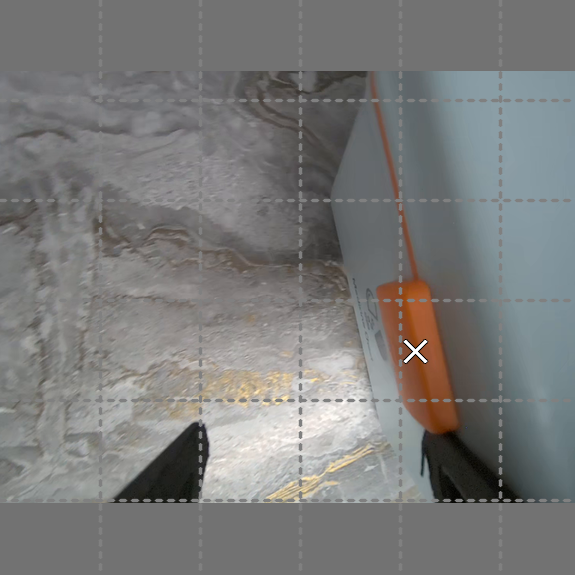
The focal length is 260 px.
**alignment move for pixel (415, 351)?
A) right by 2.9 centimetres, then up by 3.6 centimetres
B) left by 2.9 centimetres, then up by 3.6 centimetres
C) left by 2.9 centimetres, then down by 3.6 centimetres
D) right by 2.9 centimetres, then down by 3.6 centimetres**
A

